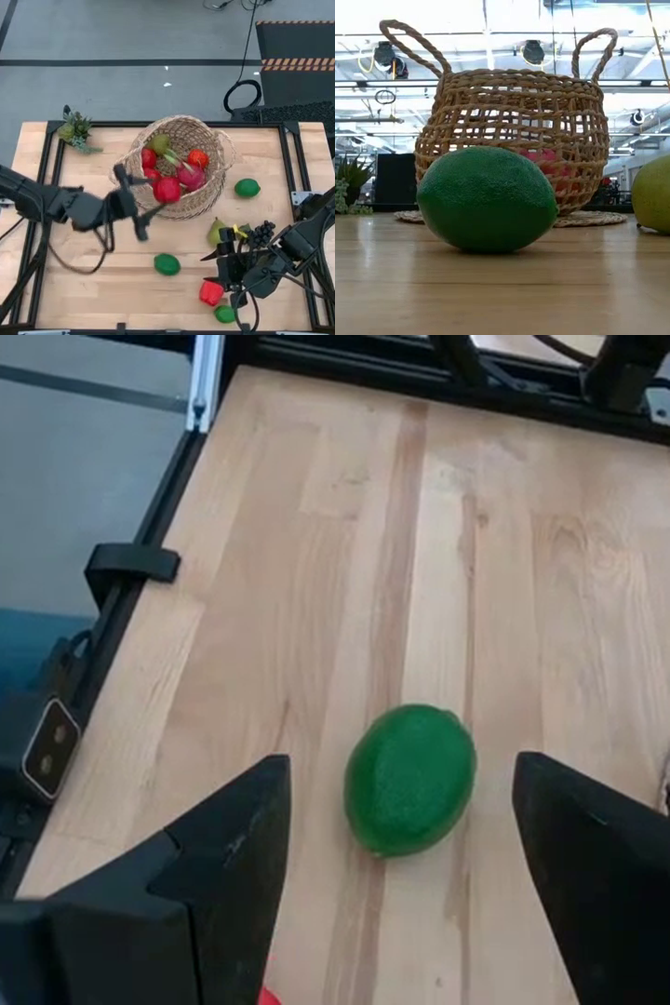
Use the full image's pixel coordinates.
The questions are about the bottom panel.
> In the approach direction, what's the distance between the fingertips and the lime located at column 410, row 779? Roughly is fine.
0.17 m
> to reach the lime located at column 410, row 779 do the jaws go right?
yes
